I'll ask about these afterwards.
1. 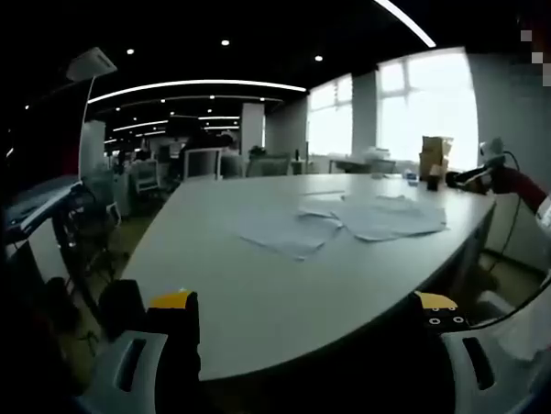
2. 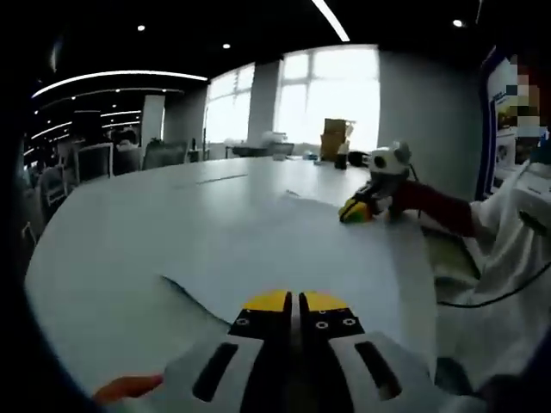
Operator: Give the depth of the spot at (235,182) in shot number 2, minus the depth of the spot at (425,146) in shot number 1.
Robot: -0.78 m.
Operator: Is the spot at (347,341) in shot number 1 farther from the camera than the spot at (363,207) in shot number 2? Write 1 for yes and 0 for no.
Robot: 0
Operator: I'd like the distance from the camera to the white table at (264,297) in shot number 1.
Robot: Roughly 0.22 m.
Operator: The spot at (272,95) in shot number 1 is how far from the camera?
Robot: Roughly 5.33 m.
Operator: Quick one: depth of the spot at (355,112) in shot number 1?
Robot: Roughly 3.08 m.
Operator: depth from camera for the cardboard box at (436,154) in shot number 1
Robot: Roughly 1.25 m.
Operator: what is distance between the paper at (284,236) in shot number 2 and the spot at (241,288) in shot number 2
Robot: Roughly 0.11 m.
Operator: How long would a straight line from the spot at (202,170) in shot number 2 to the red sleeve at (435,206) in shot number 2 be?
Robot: Roughly 0.86 m.
